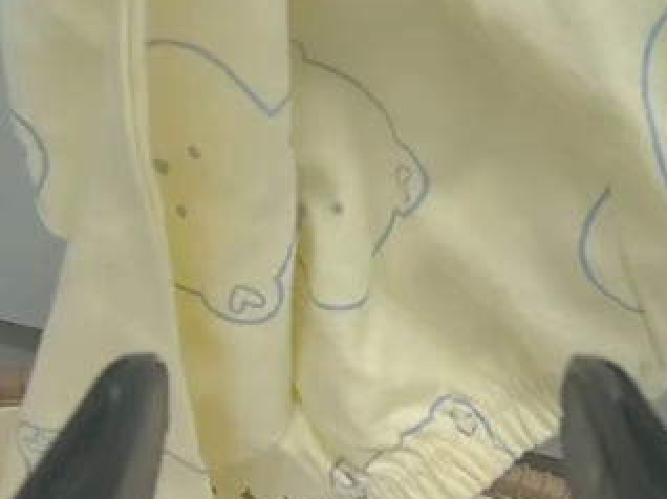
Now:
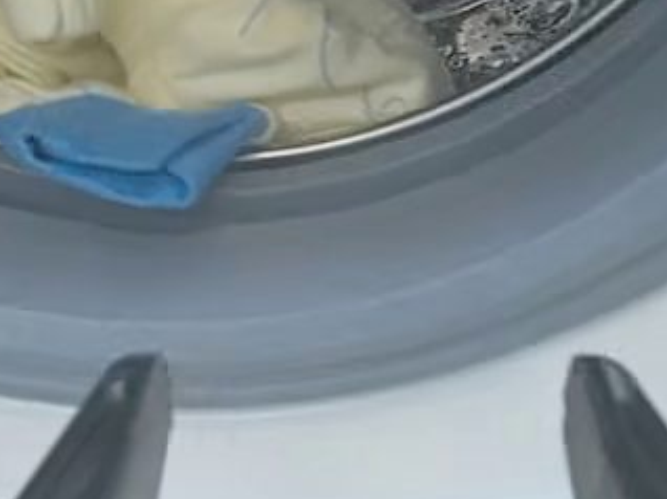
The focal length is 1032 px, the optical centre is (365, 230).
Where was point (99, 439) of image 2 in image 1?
on the gripper
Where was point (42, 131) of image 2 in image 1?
out of view
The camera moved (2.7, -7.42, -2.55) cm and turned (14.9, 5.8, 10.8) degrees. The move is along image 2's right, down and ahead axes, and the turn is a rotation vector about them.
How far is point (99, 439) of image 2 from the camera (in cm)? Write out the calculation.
In image 1: it moves with the camera, so can't triangulate
Depth: about 9.1 cm
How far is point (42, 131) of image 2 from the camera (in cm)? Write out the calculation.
In image 1: out of view, so can't triangulate
Depth: about 25.9 cm
